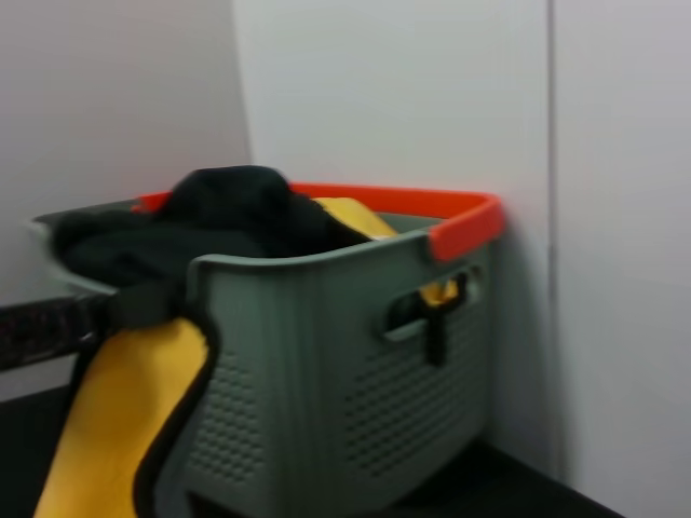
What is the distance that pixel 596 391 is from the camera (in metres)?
0.506

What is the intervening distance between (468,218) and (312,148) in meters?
0.287

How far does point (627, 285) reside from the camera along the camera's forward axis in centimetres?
46.9

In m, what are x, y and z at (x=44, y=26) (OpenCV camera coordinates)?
(-0.291, -0.223, 0.625)

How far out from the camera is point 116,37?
0.664 m

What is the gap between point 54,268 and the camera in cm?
50.9

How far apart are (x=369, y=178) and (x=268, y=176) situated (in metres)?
0.188

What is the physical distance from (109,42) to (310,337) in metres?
0.448

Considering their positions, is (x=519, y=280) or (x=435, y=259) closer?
(x=435, y=259)

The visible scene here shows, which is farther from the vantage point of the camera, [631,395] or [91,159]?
[91,159]

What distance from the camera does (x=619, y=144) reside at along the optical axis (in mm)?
452

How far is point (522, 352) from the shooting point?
1.803ft

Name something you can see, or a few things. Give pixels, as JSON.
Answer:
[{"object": "towel", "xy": [118, 432]}]

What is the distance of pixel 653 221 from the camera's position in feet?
1.465

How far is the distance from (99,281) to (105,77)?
0.970 ft

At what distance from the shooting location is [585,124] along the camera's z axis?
46.7 cm

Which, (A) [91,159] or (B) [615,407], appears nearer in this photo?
(B) [615,407]

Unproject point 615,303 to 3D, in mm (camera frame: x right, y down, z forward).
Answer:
(192, 30, 479)
